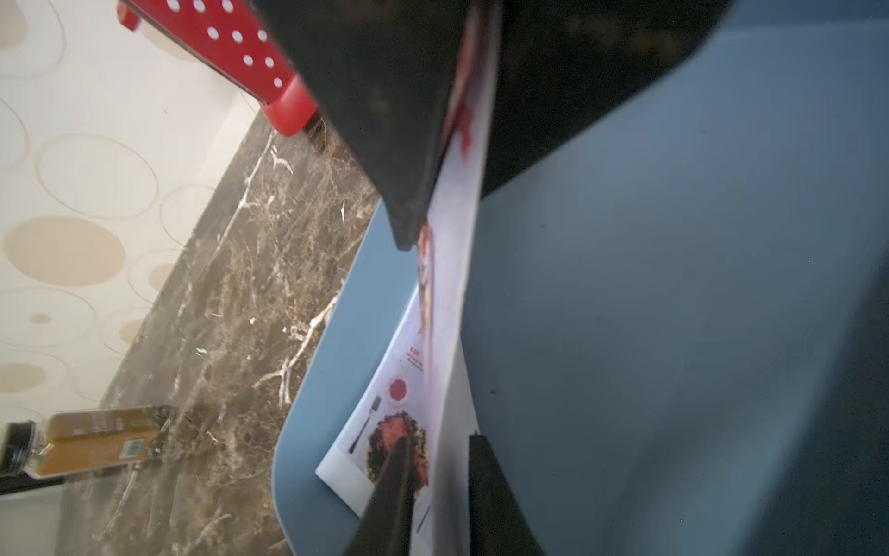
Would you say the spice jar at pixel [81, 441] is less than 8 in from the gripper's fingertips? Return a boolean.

False

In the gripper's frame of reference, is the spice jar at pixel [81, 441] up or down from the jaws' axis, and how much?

Down 7.0 in

